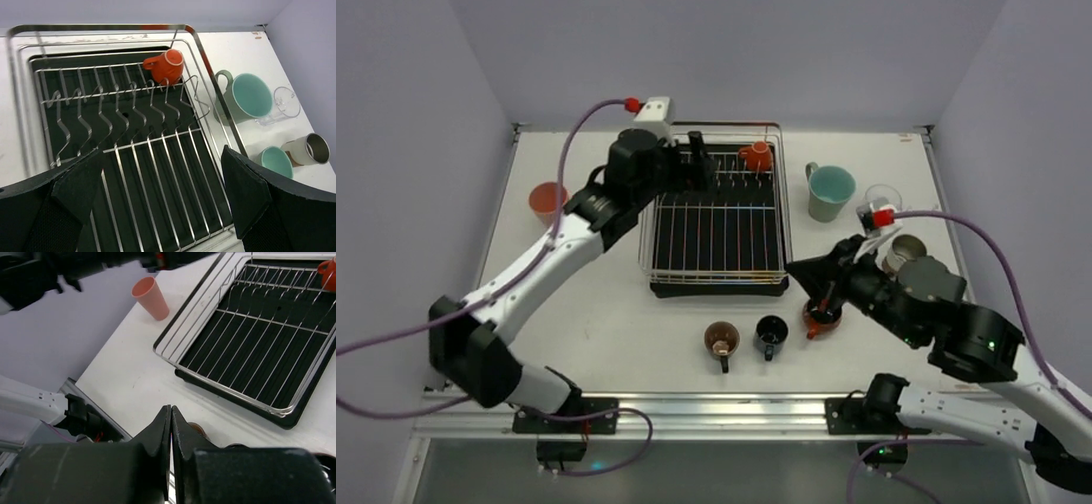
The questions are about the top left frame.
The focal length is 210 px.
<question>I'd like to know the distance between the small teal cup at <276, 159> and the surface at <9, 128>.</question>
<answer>22.3 inches</answer>
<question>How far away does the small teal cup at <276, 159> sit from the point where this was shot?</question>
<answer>19.5 inches</answer>
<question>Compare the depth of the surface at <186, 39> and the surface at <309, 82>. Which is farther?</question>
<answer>the surface at <309, 82></answer>
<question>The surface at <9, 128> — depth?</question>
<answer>14.2 inches</answer>
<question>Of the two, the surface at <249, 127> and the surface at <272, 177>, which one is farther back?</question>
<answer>the surface at <249, 127></answer>
